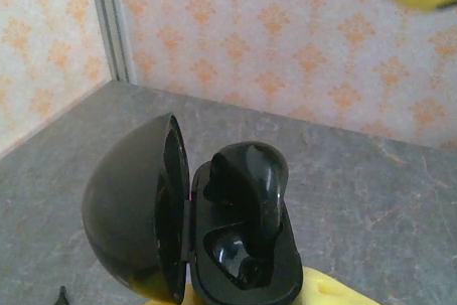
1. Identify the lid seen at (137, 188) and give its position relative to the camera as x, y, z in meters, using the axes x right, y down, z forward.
(-0.016, 0.006, 0.065)
